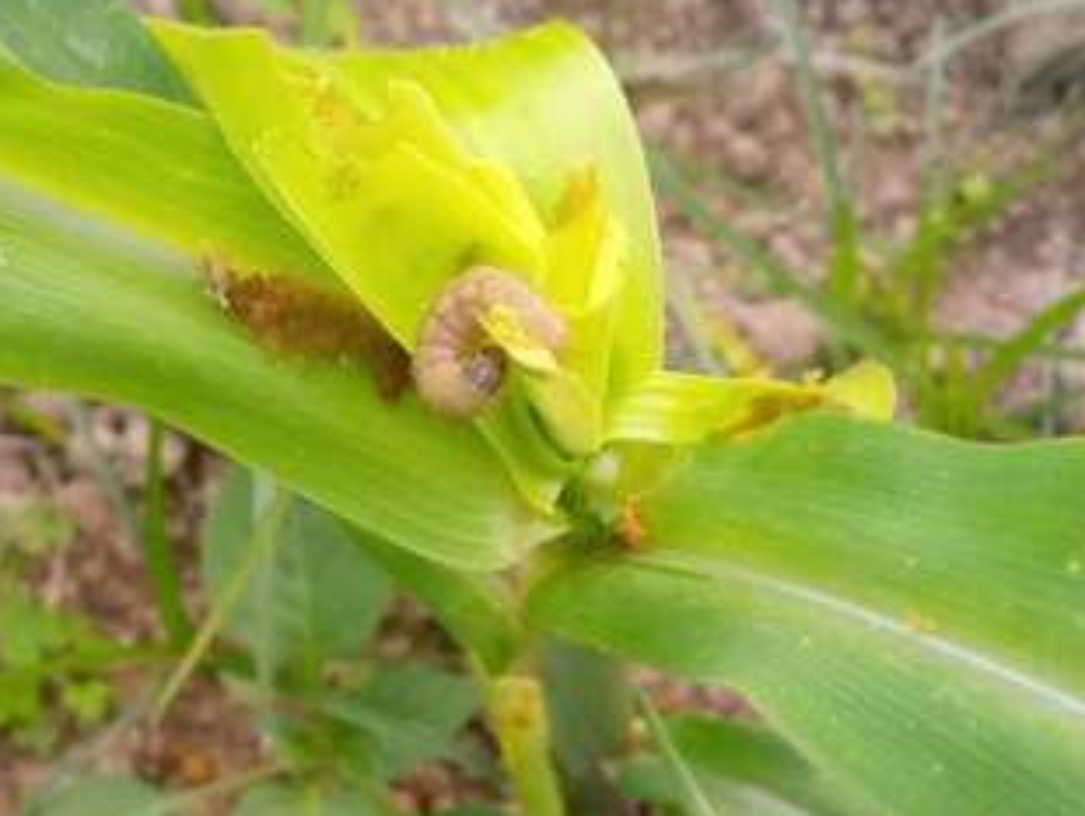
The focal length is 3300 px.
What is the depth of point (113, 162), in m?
0.412
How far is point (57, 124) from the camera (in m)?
0.410
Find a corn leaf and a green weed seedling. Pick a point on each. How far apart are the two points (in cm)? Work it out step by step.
Corn leaf: pixel (442, 159), depth ≈ 38.8 cm
Green weed seedling: pixel (316, 786), depth ≈ 51.1 cm
Gap in the image plane ≈ 8.4 cm
Depth gap = 51.1 − 38.8 = 12.3 cm
Total distance = √(gap in the image plane² + depth gap²) = √(8.4² + 12.3²) = 14.9 cm
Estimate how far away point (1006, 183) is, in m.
0.589
